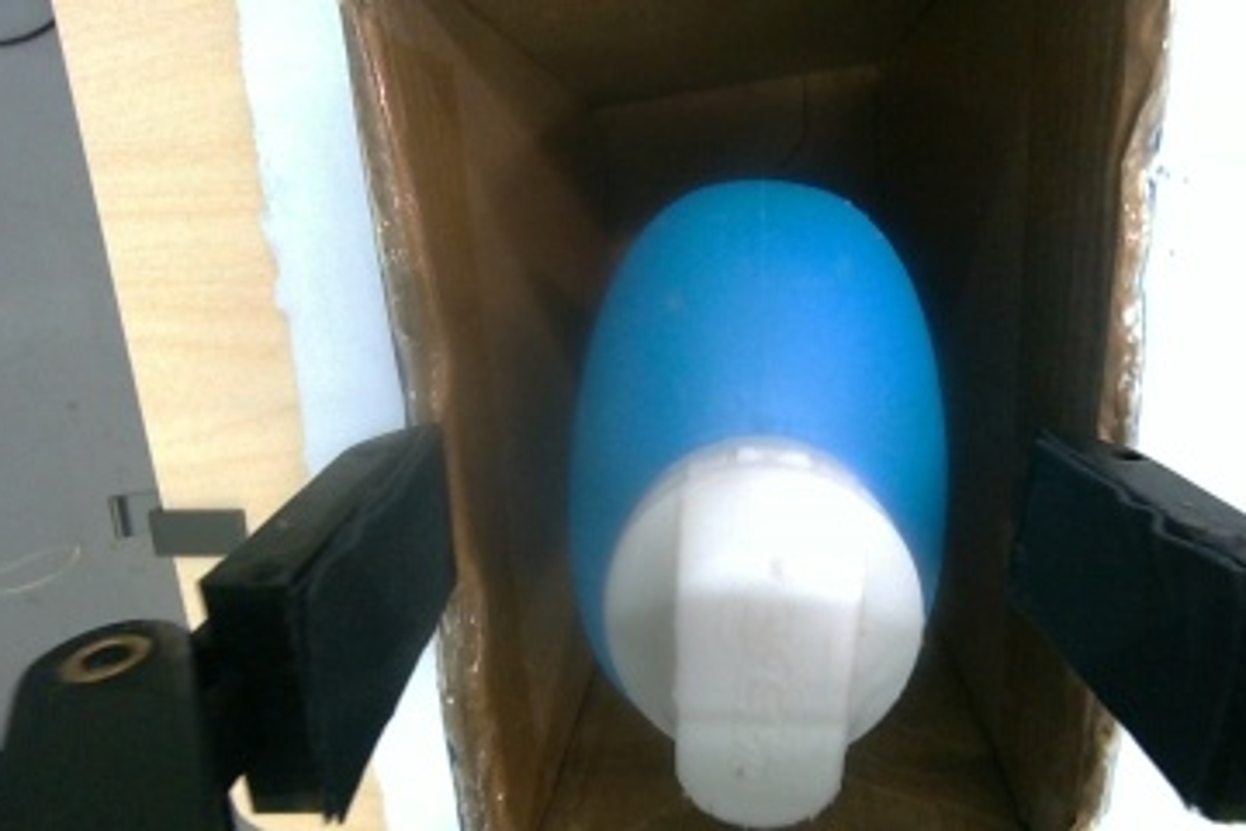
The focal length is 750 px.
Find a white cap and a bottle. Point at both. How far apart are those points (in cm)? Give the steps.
White cap: pixel (763, 586), depth ≈ 5.9 cm
Bottle: pixel (763, 458), depth ≈ 6.8 cm
Difference across the image ≈ 1.0 cm
Depth difference = 6.8 - 5.9 = 0.9 cm
Total distance = √(difference across the image² + depth difference²) = √(1.0² + 0.9²) = 1.3 cm
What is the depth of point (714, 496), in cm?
6.3
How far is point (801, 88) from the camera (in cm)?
23.9
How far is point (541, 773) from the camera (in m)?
0.146
